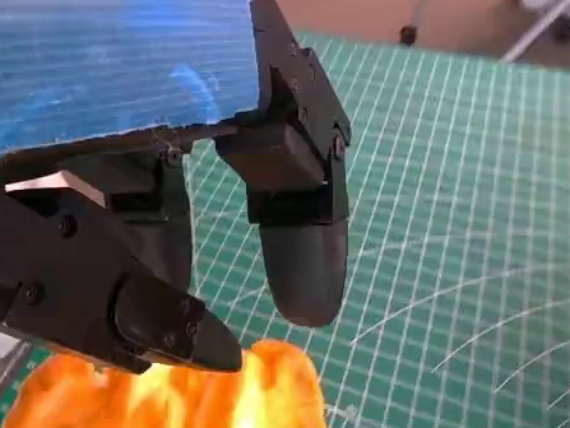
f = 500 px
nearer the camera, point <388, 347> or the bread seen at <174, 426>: The bread seen at <174, 426>
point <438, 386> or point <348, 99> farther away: Point <348, 99>
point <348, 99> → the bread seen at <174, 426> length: 23.5 cm
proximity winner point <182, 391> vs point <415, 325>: Point <182, 391>
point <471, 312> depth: 23.1 cm
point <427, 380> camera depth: 21.3 cm
